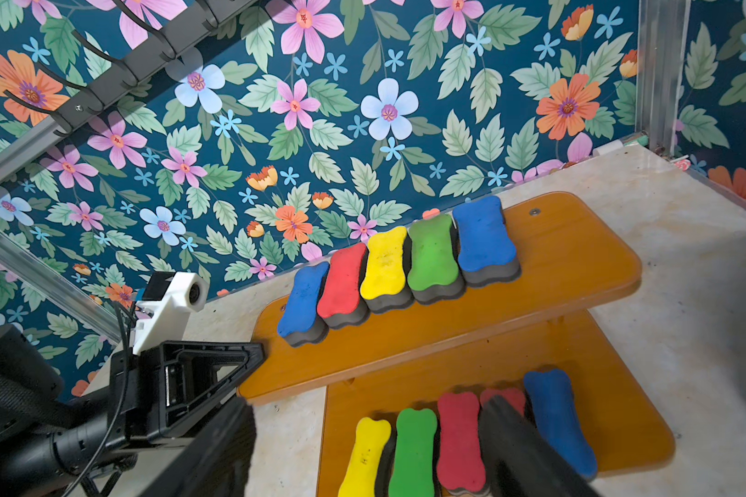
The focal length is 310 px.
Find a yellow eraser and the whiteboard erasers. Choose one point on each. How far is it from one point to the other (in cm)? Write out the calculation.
Yellow eraser: pixel (364, 465), depth ≈ 27.0 cm
Whiteboard erasers: pixel (384, 269), depth ≈ 23.4 cm
Offset across the image ≈ 16.5 cm
Depth offset = 27.0 − 23.4 = 3.6 cm
Total distance = √(offset across the image² + depth offset²) = √(16.5² + 3.6²) = 16.9 cm
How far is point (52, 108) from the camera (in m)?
0.51
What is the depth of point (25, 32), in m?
0.45
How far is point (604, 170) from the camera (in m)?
0.44
